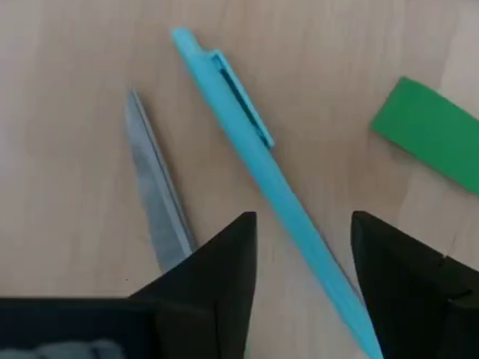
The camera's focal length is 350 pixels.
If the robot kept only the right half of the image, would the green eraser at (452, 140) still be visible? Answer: Yes.
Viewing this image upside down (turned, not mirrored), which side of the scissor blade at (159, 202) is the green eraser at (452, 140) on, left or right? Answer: Left.
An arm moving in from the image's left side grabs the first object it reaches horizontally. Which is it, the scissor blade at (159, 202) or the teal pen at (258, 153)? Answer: The scissor blade.
